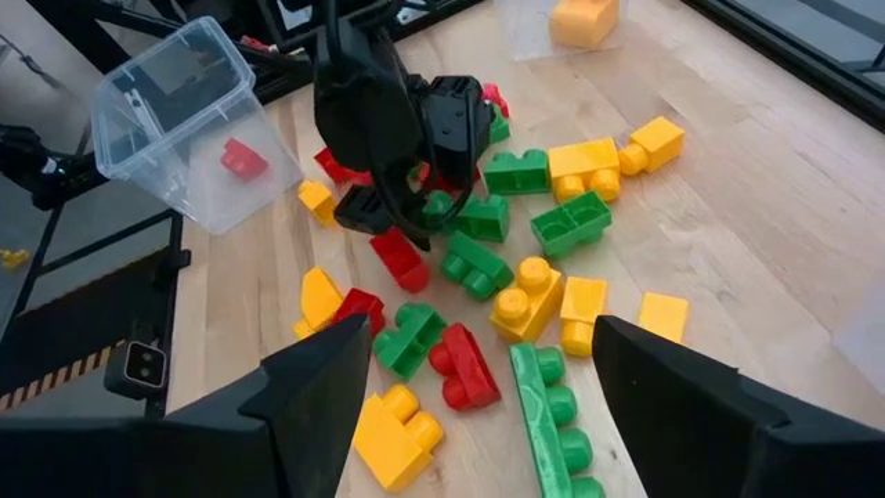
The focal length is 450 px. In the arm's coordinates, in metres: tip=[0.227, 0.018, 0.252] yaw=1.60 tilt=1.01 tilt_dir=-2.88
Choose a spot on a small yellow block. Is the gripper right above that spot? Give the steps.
Small yellow block: pixel (527, 302)
Spot straight below the gripper: (587, 475)
Error right in the picture ~ -0.021 m
Error up in the picture ~ 0.117 m
Picture right, in the arm's axes = (cos(yaw), sin(yaw)) = (cos(1.60), sin(1.60)) = (-0.029, 1.000)
Picture up, in the arm's axes = (-sin(yaw), cos(yaw)) = (-1.000, -0.029)
Move = error right * picture right + error up * picture up = -0.021 * (-0.029, 1.000) + 0.117 * (-1.000, -0.029) = (-0.116, -0.024) m
Target = tip + move = (0.227, 0.018) + (-0.116, -0.024) = (0.111, -0.006) m
Length of the move = sqrt((-0.116)**2 + (-0.024)**2) = 0.118 m
Lined up (within 0.02 m)? 0.118 >= 0.02, so no
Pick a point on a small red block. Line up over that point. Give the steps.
Small red block: pixel (472, 392)
Spot straight below the gripper: (587, 475)
Error right in the picture ~ -0.074 m
Error up in the picture ~ 0.060 m
Picture right, in the arm's axes = (cos(yaw), sin(yaw)) = (cos(1.60), sin(1.60)) = (-0.029, 1.000)
Picture up, in the arm's axes = (-sin(yaw), cos(yaw)) = (-1.000, -0.029)
Move = error right * picture right + error up * picture up = -0.074 * (-0.029, 1.000) + 0.060 * (-1.000, -0.029) = (-0.058, -0.076) m
Target = tip + move = (0.227, 0.018) + (-0.058, -0.076) = (0.169, -0.058) m
Length of the move = sqrt((-0.058)**2 + (-0.076)**2) = 0.096 m
Lined up already (within 0.02 m)? 0.096 >= 0.02, so no
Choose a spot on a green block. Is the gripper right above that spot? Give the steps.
Green block: pixel (472, 264)
Spot straight below the gripper: (587, 475)
Error right in the picture ~ -0.069 m
Error up in the picture ~ 0.172 m
Picture right, in the arm's axes = (cos(yaw), sin(yaw)) = (cos(1.60), sin(1.60)) = (-0.029, 1.000)
Picture up, in the arm's axes = (-sin(yaw), cos(yaw)) = (-1.000, -0.029)
Move = error right * picture right + error up * picture up = -0.069 * (-0.029, 1.000) + 0.172 * (-1.000, -0.029) = (-0.170, -0.074) m
Target = tip + move = (0.227, 0.018) + (-0.170, -0.074) = (0.057, -0.056) m
Length of the move = sqrt((-0.170)**2 + (-0.074)**2) = 0.185 m
Lined up (within 0.02 m)? 0.185 >= 0.02, so no
